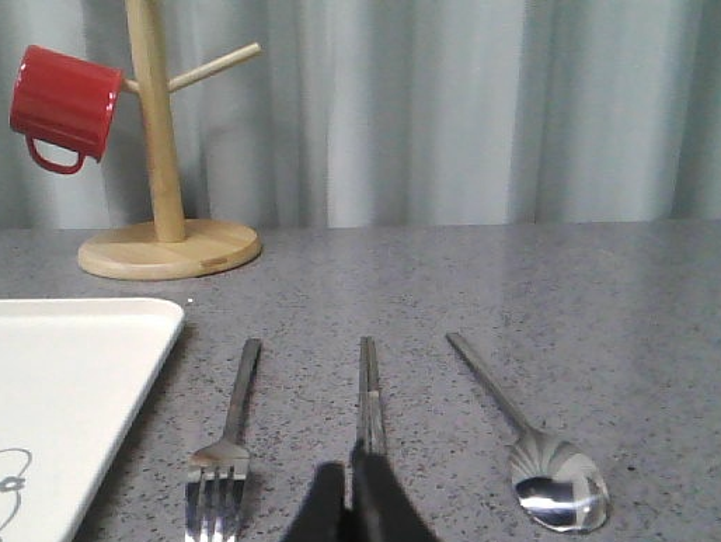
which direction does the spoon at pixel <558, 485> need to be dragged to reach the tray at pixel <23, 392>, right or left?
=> left
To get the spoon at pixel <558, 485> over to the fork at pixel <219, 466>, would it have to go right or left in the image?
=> left
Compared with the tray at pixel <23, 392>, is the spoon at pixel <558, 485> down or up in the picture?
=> down
